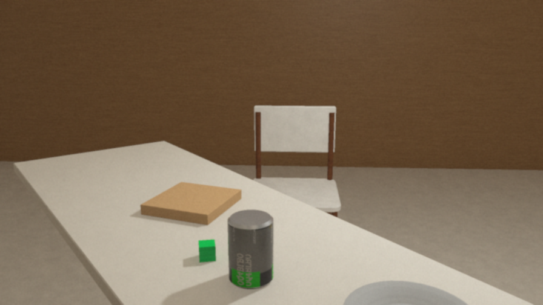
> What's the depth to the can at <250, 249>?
28.9 inches
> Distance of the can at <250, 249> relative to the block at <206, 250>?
5.3 inches
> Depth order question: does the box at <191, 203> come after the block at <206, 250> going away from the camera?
yes
